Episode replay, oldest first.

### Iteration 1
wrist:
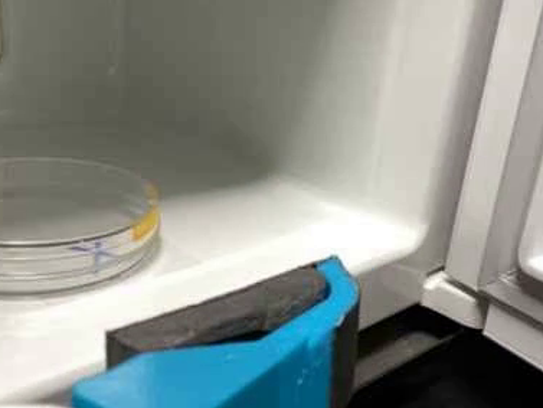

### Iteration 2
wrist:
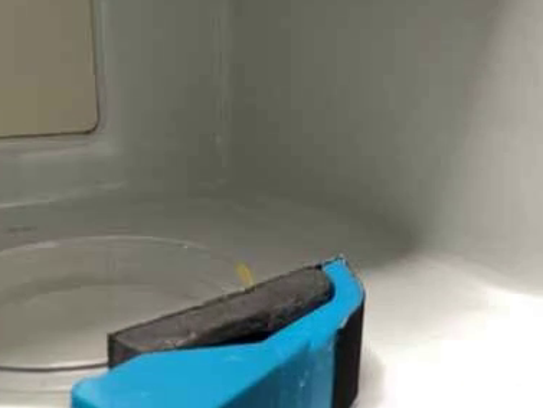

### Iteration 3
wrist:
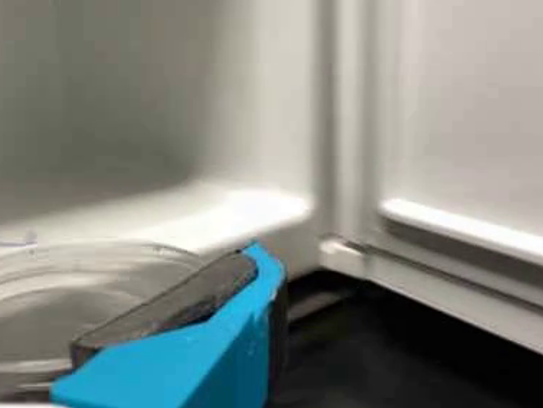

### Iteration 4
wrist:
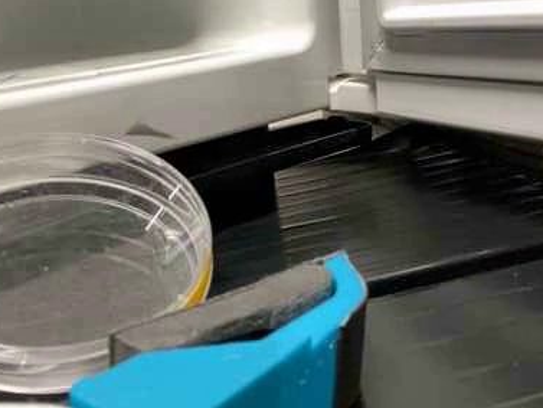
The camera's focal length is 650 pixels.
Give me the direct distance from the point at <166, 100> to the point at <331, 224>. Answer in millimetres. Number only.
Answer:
87
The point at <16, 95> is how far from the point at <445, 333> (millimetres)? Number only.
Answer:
167
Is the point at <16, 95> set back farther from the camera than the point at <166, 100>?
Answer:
no
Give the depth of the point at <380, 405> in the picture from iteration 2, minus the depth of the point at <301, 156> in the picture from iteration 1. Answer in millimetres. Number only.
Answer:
-176
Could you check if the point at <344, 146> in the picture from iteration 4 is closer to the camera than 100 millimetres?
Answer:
no
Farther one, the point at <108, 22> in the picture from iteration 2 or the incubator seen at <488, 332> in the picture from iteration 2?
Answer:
point at <108, 22> in the picture from iteration 2
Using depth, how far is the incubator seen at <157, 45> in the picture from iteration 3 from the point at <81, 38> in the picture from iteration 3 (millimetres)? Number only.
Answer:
88
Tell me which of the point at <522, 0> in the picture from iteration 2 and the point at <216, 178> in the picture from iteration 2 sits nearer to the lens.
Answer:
point at <522, 0> in the picture from iteration 2
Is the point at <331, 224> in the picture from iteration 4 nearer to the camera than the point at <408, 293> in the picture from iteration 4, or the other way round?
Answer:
point at <408, 293> in the picture from iteration 4
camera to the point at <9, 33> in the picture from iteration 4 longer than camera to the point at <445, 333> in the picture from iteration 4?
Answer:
yes
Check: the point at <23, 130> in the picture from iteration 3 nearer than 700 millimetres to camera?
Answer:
yes
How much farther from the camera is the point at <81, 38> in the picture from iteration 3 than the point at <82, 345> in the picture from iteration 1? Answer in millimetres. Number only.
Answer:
274
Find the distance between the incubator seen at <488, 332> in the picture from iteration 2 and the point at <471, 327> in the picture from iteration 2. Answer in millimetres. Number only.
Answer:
6
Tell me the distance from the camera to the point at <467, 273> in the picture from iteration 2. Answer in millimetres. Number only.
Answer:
255
